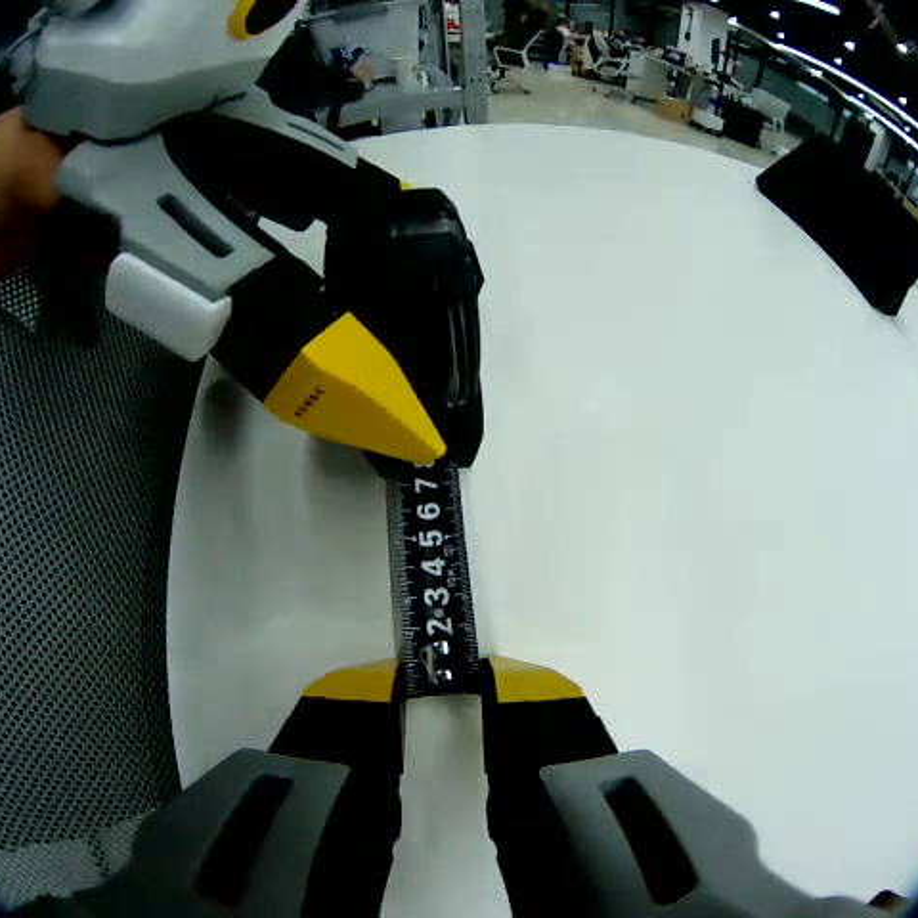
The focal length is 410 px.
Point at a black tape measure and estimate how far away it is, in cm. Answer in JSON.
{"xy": [431, 584], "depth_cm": 12.3}
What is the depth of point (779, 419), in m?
0.15
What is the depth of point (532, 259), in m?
0.21
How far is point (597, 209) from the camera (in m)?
0.24
